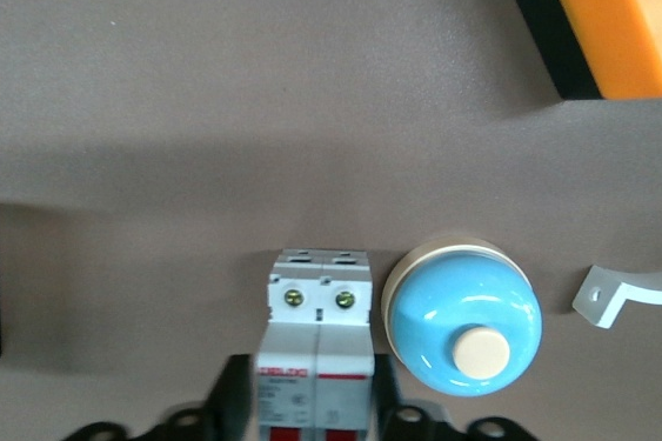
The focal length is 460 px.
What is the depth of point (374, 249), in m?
0.196
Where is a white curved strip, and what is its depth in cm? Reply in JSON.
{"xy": [606, 289], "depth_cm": 18.3}
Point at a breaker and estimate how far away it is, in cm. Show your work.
Pixel: (315, 360)
Endpoints: (256, 370), (373, 370)
Apparent size = 373 − 256 = 117 px
True size ≈ 3.6 cm
Depth = focal length × true size / apparent size = 460 × 3.6 / 117 = 14.2 cm
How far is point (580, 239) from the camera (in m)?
0.193
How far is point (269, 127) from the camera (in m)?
0.185
